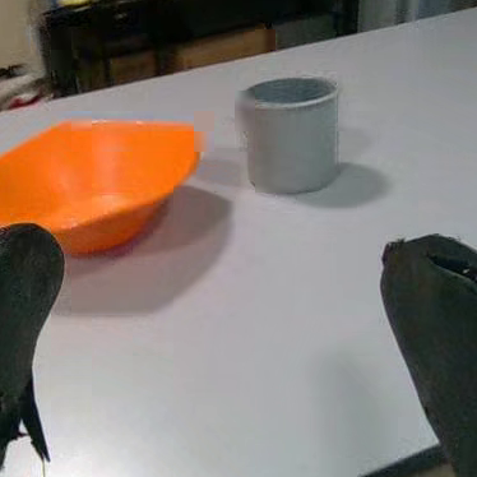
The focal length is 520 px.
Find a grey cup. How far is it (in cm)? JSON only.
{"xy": [290, 129], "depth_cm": 39.9}
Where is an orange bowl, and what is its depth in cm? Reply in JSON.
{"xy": [78, 175], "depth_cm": 46.3}
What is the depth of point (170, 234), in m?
0.401
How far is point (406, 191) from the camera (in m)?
0.410
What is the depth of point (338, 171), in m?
0.455
